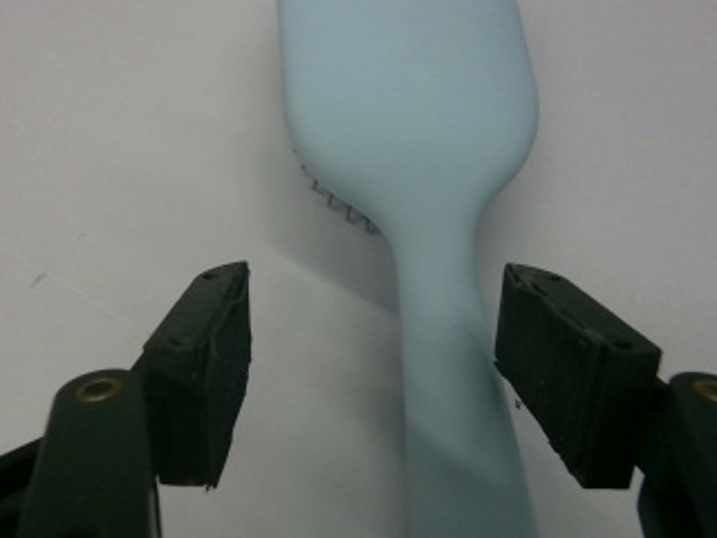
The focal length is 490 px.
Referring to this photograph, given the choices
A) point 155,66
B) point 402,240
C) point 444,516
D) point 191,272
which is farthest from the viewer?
point 155,66

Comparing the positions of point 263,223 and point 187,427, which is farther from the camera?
point 263,223

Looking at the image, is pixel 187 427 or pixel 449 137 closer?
pixel 187 427

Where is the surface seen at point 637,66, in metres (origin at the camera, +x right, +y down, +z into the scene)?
(0.102, -0.075, 0.183)

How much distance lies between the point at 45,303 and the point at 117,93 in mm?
81

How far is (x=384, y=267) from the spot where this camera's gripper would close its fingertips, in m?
0.04

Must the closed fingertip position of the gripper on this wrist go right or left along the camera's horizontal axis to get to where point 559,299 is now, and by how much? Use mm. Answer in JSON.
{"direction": "right", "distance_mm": 31}

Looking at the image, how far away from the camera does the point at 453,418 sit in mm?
93

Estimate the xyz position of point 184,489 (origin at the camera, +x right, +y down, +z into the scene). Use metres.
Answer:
(-0.046, 0.058, 0.126)

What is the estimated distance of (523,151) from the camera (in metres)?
0.13

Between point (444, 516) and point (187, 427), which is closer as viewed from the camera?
point (187, 427)

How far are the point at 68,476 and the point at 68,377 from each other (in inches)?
3.99

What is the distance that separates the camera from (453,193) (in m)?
0.13

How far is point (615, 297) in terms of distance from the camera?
15.0cm

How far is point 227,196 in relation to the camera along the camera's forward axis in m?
0.16

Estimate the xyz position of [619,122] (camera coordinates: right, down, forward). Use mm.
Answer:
(91, -51, 174)

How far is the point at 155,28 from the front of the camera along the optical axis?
185 millimetres

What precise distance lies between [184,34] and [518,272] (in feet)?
0.53

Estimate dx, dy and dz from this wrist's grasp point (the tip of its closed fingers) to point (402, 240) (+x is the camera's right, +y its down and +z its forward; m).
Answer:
(0.008, -0.014, 0.013)

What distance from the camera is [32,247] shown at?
15.0cm

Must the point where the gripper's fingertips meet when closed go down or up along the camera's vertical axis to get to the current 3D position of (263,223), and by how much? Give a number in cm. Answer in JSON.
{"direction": "up", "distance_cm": 2.1}

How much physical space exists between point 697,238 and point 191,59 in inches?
7.28

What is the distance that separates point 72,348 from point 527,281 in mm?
126

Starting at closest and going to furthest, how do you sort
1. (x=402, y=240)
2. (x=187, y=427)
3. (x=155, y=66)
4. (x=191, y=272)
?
(x=187, y=427) < (x=402, y=240) < (x=191, y=272) < (x=155, y=66)

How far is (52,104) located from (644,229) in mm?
208

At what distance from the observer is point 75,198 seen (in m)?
0.16

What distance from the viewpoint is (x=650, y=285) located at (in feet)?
0.50
